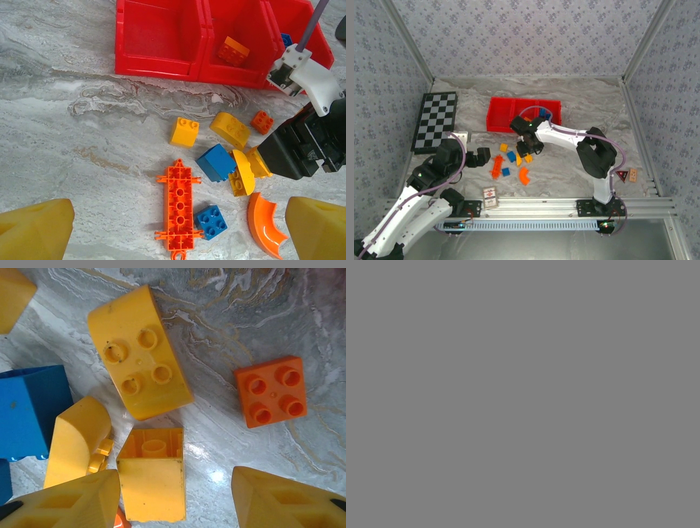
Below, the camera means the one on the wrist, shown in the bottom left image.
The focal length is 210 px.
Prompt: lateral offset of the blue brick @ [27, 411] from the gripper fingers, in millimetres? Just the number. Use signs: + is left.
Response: 66

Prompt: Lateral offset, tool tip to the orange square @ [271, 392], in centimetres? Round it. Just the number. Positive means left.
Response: -5

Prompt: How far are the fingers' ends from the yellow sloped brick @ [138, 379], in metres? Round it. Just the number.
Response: 0.05

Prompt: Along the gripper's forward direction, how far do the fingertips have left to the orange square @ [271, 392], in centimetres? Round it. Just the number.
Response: 3

